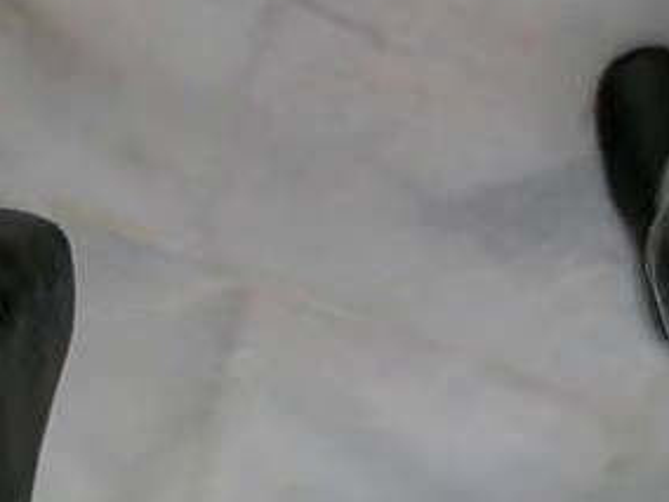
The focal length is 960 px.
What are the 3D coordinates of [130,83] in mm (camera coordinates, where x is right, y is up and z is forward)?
(-137, 113, 637)

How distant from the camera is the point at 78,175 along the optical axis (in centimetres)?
66.1

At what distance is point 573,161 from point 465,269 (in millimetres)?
98

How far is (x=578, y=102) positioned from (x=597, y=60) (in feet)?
0.092

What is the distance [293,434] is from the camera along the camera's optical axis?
68.6 centimetres

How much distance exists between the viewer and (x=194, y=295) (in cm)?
67.0

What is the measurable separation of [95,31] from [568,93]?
312 mm

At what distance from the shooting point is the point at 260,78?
24.50 inches

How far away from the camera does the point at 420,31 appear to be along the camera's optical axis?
0.597 m

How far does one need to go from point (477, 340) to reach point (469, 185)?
105 mm

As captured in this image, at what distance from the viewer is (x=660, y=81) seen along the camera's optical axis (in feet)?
1.852

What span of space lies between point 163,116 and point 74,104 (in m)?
0.065

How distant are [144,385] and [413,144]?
0.261 meters

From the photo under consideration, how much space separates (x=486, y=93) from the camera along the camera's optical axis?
0.601m

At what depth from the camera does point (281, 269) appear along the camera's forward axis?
654mm

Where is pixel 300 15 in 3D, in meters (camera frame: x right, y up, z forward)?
(-0.022, 0.151, 0.607)

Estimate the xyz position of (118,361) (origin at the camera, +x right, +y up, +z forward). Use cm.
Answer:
(-15.5, -7.9, 69.2)

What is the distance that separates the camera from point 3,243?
0.082 metres
